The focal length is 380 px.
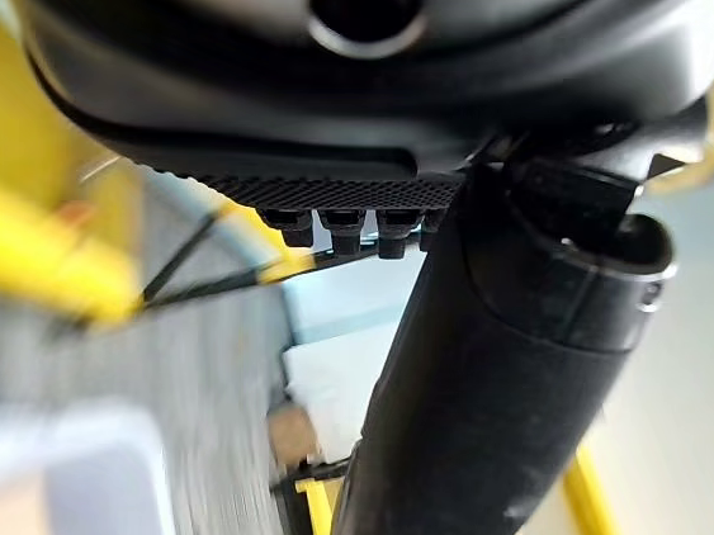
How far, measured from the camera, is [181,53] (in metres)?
0.049

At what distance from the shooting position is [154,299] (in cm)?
77.3

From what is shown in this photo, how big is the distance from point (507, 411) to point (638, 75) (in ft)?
0.185

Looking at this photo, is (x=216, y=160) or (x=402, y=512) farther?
(x=402, y=512)

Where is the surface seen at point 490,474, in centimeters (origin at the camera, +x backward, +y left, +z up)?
(-7.6, -2.7, -4.2)

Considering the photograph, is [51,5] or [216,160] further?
[216,160]

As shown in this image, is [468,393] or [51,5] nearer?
[51,5]

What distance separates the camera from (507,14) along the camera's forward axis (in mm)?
44

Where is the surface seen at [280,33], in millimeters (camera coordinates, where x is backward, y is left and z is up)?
(-48, 9, 28)

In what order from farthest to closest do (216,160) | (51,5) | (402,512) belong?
(402,512) > (216,160) > (51,5)

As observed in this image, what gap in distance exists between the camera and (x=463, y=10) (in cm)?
4.4

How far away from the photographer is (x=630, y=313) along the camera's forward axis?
61mm

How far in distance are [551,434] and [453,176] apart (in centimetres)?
5.2

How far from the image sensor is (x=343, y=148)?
61 mm

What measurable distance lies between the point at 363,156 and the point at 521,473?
0.222 feet

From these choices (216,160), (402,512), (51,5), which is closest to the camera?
(51,5)

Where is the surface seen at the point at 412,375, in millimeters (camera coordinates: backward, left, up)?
(-80, -12, -23)

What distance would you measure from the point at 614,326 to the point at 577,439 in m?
0.026

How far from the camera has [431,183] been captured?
7.8 cm

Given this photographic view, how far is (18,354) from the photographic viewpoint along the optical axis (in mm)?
748

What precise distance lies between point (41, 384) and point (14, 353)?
3.00 inches

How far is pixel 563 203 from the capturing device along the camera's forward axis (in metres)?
0.059

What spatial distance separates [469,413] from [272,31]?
0.228ft
